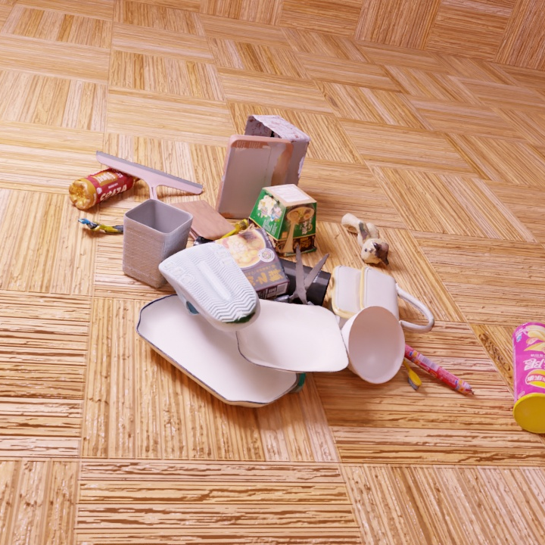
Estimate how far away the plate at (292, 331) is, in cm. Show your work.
Opposite edges: (235, 332), (345, 344)
Physical span across the view ≈ 16.2 cm
Apparent span = √((345 − 235)² + (344 − 332)²) = 111 px
Focal length ≈ 690 px
Distance = focal length × physical span ÷ apparent span = 690 × 16.2 ÷ 111 = 100.7 cm
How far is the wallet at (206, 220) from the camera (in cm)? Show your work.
Opposite edges: (176, 202), (219, 238)
Physical span across the view ≈ 10.8 cm
Apparent span = √((219 − 176)² + (238 − 202)²) = 56 px
Distance = focal length × physical span ÷ apparent span = 690 × 10.8 ÷ 56 = 133.1 cm
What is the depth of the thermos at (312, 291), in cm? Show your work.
Opposite edges: (193, 243), (331, 279)
Physical span across the view ≈ 24.6 cm
Apparent span = √((331 − 193)² + (279 − 243)²) = 143 px
Distance = focal length × physical span ÷ apparent span = 690 × 24.6 ÷ 143 = 118.7 cm
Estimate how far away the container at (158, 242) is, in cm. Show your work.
Opposite edges: (157, 199), (157, 288)
Physical span across the view ≈ 14.9 cm
Apparent span = 288 − 199 = 89 px
Distance = focal length × physical span ÷ apparent span = 690 × 14.9 ÷ 89 = 115.5 cm
